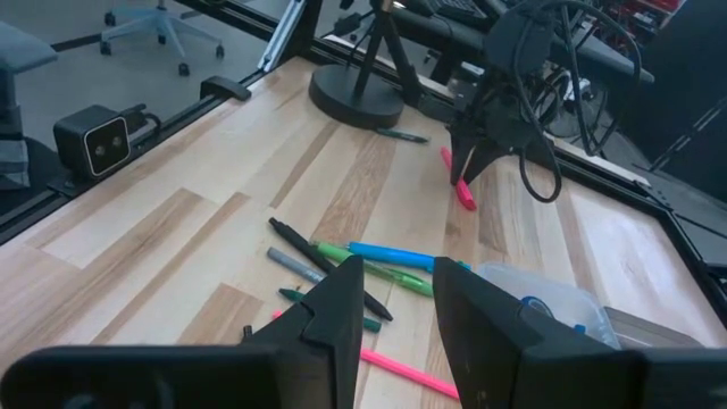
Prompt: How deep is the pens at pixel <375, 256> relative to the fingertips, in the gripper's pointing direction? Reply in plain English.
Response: The gripper's remaining advance to be level with the pens at pixel <375, 256> is 0.223 meters.

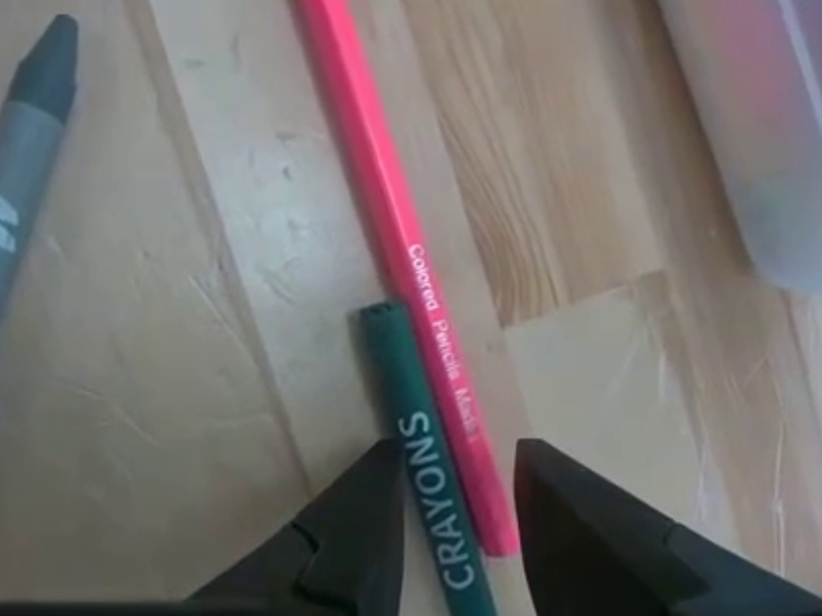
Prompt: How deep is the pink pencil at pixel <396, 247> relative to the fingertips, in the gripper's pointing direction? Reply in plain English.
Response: The gripper's remaining advance to be level with the pink pencil at pixel <396, 247> is 0.018 meters.

